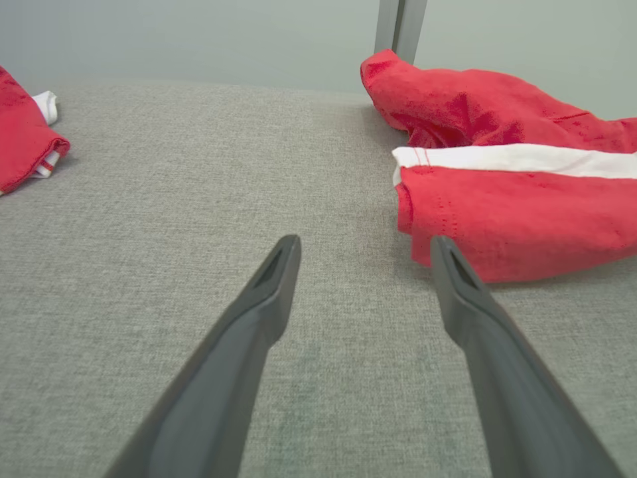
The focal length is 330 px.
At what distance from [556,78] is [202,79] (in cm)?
69.3

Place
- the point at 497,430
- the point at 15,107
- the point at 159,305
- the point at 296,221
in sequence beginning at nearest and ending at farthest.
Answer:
the point at 497,430 → the point at 159,305 → the point at 296,221 → the point at 15,107

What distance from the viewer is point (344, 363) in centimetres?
13.9

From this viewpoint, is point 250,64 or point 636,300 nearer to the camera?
point 636,300

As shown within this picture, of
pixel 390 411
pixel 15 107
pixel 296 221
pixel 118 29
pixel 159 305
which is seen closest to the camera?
pixel 390 411

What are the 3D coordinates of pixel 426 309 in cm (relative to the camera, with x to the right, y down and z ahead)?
(5.3, 3.5, 15.5)

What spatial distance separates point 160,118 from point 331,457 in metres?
0.274

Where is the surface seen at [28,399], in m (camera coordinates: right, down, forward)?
(-0.111, 0.061, 0.132)

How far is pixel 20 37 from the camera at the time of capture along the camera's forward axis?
0.565m

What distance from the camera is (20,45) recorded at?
573 mm

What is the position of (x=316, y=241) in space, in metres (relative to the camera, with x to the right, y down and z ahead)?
(-0.001, 0.001, 0.183)

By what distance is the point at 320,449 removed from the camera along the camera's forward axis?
12.1 cm

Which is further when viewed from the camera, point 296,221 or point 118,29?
point 118,29

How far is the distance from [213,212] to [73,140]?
141mm

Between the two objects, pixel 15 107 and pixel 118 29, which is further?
pixel 118 29

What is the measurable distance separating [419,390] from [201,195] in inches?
6.42

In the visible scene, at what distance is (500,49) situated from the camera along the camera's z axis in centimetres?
55.2

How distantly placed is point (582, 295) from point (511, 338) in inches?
5.54

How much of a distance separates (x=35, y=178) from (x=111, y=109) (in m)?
0.102

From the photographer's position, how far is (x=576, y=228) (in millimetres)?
141

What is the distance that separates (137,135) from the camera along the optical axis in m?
0.254

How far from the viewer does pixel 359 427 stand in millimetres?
125

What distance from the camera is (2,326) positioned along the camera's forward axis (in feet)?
0.492
